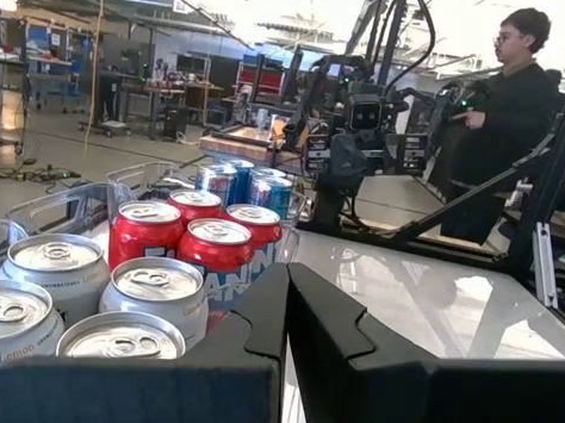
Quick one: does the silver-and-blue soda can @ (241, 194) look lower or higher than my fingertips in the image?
Higher
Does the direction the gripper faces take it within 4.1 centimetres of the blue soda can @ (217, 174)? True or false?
False
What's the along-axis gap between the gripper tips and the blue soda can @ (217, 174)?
39.7 centimetres
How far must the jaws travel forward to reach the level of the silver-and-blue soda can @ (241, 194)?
40.1 centimetres
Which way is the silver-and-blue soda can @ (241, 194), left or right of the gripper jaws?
Left
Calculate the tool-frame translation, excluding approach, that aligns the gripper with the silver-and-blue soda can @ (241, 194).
Left by 3.1 centimetres, down by 9.7 centimetres
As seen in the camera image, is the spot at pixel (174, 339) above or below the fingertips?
Below
